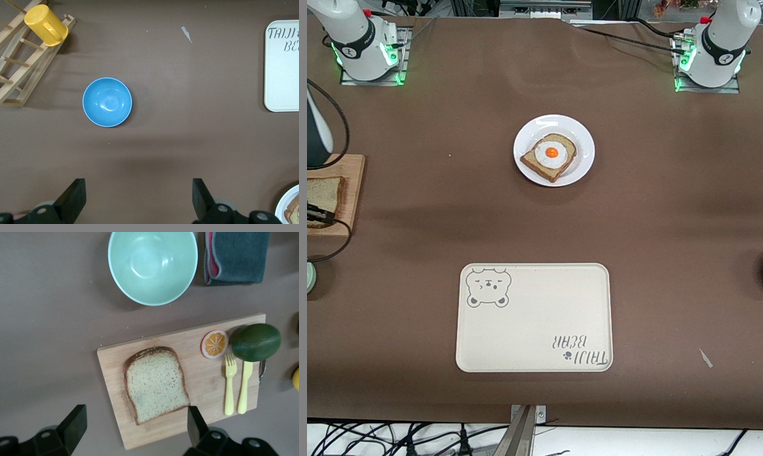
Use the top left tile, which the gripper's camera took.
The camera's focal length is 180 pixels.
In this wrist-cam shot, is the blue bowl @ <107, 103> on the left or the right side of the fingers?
Left.
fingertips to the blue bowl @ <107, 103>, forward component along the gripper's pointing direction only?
Around 37.4 cm.
